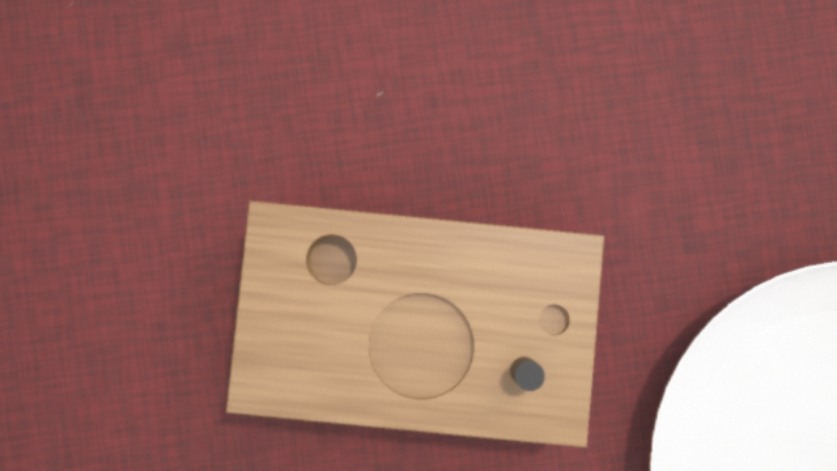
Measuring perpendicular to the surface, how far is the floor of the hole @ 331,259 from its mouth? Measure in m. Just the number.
0.011

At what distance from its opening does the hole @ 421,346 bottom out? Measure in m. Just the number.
0.003

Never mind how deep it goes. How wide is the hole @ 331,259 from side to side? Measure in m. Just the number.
0.018

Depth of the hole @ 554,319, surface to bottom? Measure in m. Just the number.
0.004

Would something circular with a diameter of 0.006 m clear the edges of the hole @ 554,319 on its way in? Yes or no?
Yes

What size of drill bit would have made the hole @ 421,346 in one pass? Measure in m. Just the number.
0.038

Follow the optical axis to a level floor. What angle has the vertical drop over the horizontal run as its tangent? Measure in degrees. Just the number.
87

